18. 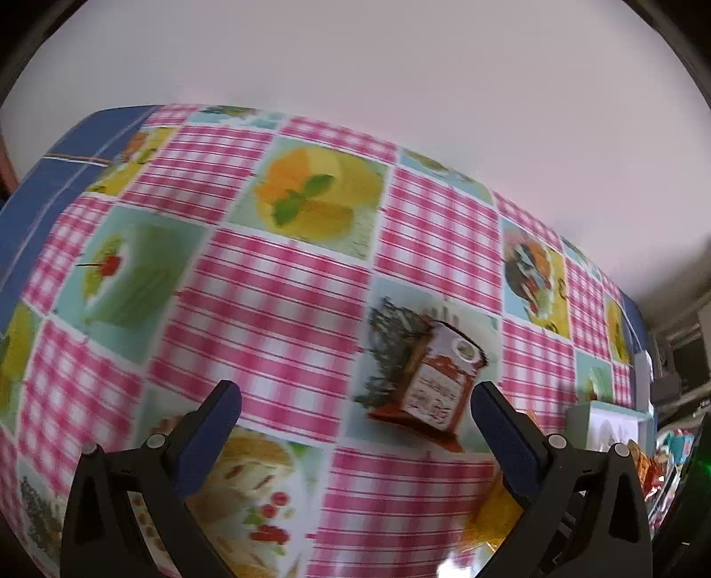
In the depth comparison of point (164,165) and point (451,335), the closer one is point (451,335).
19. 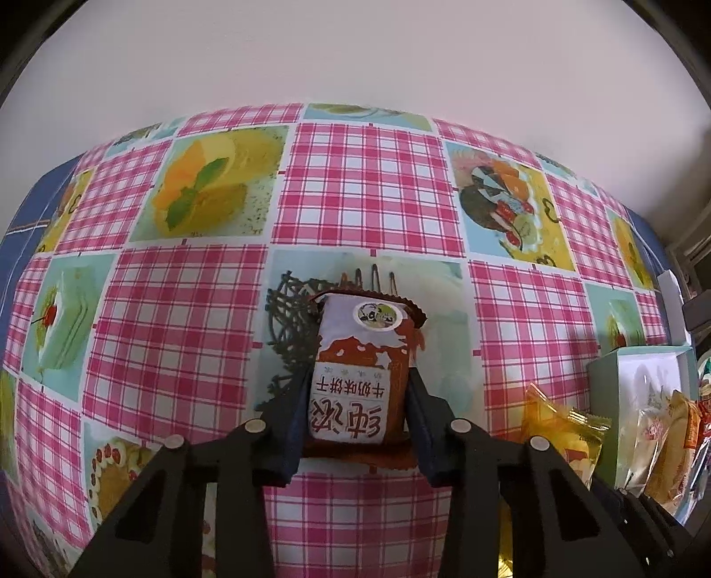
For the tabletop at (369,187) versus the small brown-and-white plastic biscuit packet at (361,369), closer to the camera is the small brown-and-white plastic biscuit packet.
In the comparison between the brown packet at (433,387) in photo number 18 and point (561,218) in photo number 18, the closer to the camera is the brown packet at (433,387) in photo number 18.
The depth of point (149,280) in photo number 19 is 13.9 centimetres.
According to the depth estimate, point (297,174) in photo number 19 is 17.6 centimetres from the camera.
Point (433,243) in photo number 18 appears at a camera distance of 22.5 centimetres.
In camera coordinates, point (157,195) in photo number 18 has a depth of 18.1 centimetres.
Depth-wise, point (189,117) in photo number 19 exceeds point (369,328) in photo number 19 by 8.7 centimetres.
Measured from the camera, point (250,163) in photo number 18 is 21.3 centimetres away.
